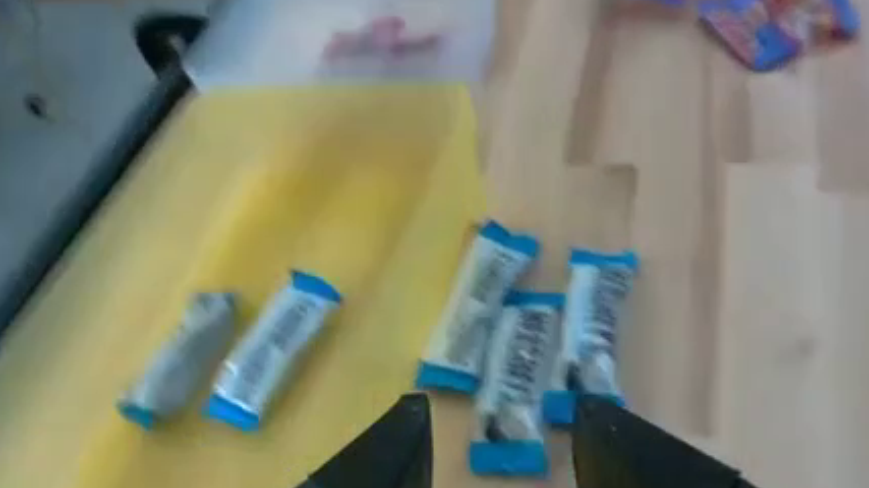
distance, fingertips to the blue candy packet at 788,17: 15.5 inches
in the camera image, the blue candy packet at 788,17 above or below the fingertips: above
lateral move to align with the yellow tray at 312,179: left: 3.8 inches
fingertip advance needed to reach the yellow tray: 13.0 inches
